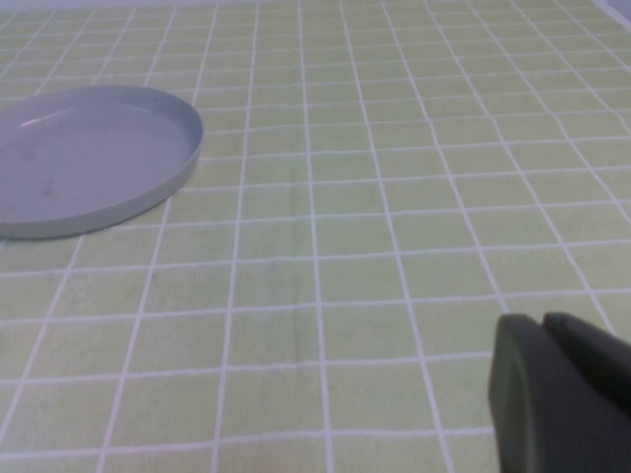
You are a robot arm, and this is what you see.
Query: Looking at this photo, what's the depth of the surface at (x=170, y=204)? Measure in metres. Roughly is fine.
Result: approx. 0.37 metres
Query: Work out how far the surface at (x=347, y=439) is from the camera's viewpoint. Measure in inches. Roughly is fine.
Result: approx. 10 inches
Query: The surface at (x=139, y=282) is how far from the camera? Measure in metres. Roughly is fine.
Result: approx. 0.32 metres
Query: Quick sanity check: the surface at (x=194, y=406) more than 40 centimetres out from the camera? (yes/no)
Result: no
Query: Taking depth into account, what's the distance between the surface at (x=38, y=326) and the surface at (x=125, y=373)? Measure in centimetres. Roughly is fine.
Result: approx. 6 centimetres
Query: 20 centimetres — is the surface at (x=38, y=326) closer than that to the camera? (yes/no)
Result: no
